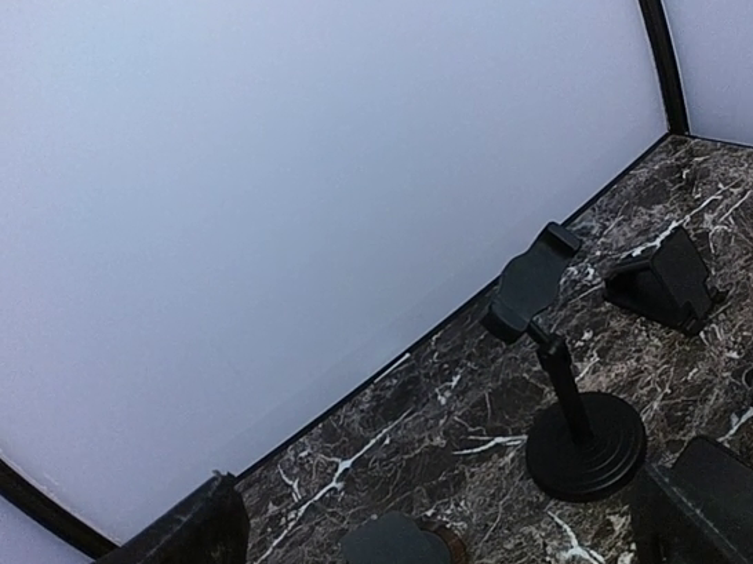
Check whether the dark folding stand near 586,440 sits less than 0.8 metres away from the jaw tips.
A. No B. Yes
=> B. Yes
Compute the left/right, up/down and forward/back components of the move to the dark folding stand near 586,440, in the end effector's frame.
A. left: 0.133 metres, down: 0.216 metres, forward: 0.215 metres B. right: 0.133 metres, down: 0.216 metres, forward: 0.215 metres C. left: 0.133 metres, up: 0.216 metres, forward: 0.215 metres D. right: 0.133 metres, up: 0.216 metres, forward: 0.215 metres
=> B. right: 0.133 metres, down: 0.216 metres, forward: 0.215 metres
